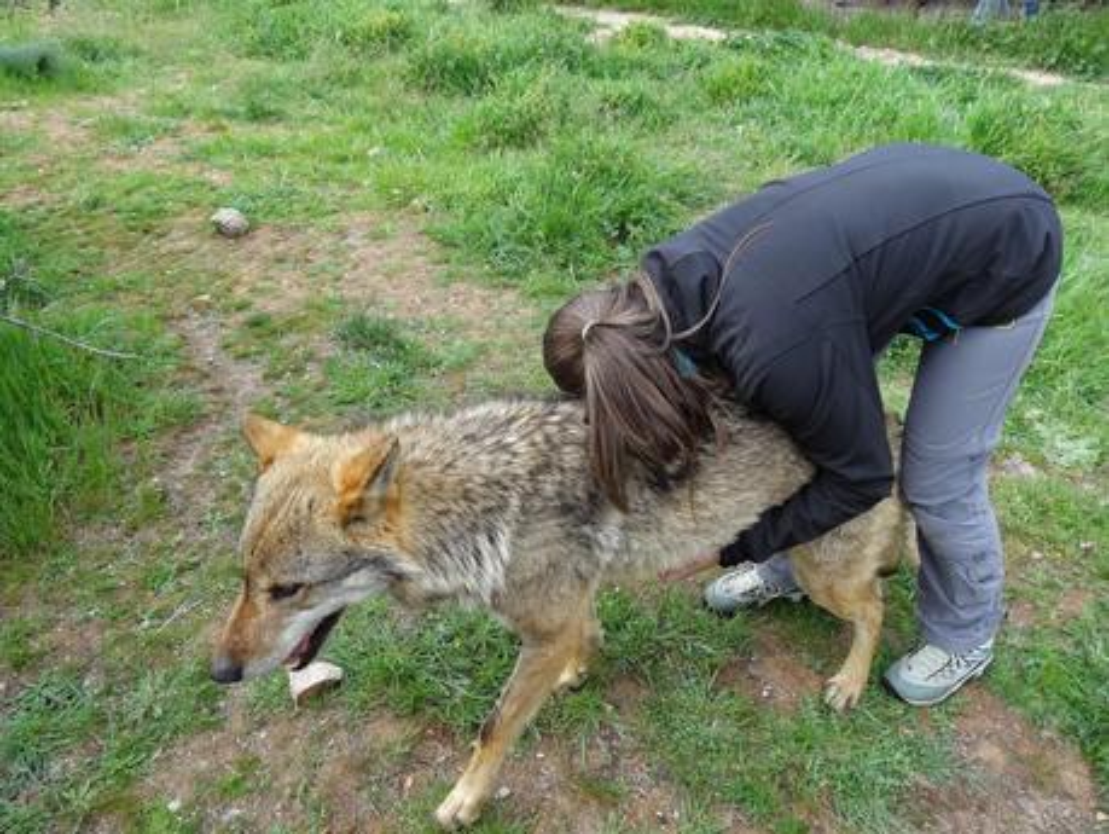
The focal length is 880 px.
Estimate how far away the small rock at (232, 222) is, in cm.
603.5
